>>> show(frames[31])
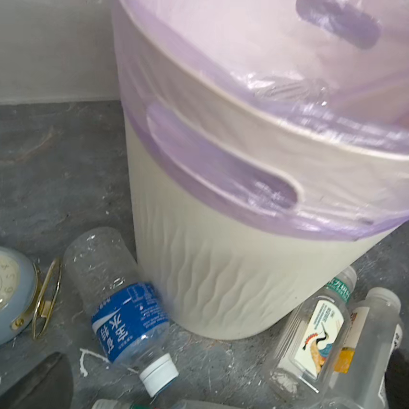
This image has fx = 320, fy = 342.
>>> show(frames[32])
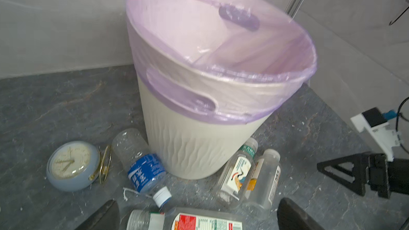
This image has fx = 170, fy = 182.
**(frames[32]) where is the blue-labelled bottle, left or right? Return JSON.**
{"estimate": "left"}

